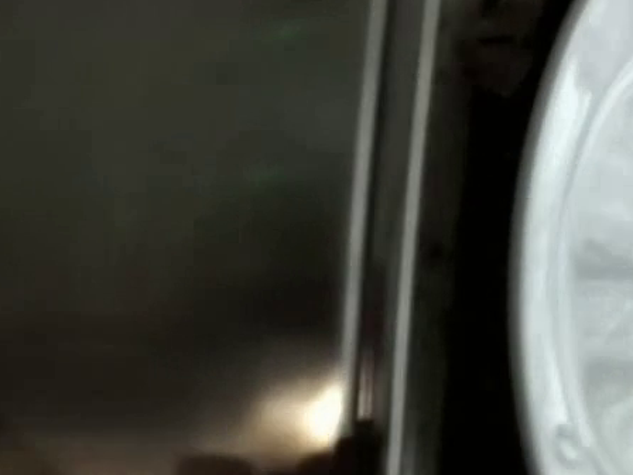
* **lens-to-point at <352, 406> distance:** 0.180m
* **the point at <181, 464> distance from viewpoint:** 0.197m
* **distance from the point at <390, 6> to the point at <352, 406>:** 0.069m
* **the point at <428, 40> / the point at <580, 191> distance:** 0.046m
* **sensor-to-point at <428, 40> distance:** 0.181m
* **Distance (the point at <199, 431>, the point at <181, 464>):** 0.008m
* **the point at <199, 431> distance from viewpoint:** 0.196m
